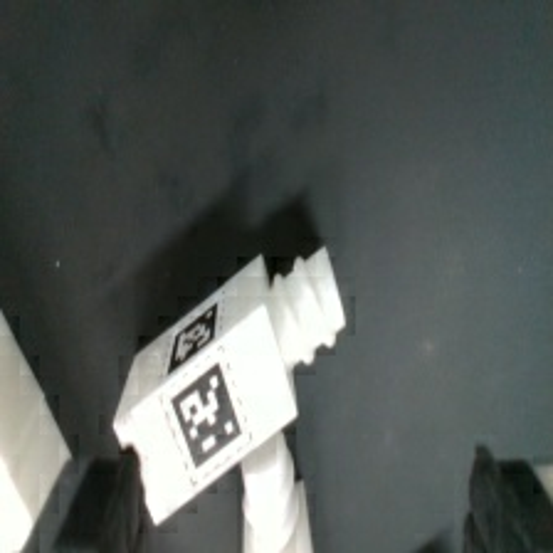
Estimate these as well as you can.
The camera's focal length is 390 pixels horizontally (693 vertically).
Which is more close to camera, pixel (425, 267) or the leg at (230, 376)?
the leg at (230, 376)
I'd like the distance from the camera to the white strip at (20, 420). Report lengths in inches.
approximately 6.2 in
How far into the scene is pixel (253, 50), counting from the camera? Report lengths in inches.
approximately 5.9 in
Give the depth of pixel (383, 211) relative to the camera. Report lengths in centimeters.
approximately 16.8 cm
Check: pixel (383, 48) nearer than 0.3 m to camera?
yes
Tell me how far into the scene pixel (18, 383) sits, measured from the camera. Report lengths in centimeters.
approximately 16.1 cm
